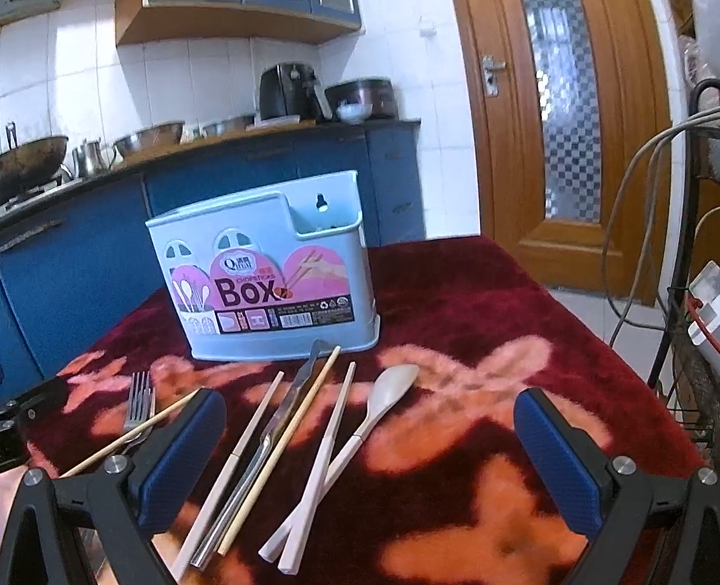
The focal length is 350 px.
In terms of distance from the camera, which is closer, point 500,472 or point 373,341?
point 500,472

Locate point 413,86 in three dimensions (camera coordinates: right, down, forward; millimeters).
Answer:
(244, -966, 1428)

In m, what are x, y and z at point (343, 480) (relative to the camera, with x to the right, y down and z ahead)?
(-0.009, 0.099, 0.165)

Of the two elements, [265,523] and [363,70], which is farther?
[363,70]

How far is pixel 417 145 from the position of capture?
1.553 metres

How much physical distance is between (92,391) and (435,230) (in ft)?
5.360

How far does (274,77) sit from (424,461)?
1366 mm

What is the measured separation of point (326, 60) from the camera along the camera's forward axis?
159.2 cm

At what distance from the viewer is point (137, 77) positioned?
0.909m

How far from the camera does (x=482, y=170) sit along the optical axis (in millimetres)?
1424

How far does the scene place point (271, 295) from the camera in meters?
0.277

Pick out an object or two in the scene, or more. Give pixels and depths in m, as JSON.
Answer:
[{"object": "white spoon", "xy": [390, 391], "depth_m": 0.221}, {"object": "wooden door", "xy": [556, 84], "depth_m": 1.066}, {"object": "knife", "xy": [265, 442], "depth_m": 0.190}]

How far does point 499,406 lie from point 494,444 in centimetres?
3.3

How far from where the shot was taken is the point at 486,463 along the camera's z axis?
0.157m

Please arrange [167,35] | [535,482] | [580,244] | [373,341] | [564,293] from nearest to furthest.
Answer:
[535,482], [373,341], [167,35], [580,244], [564,293]

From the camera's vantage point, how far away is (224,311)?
0.945 feet

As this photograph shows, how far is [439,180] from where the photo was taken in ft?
5.167

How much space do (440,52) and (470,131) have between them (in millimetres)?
399
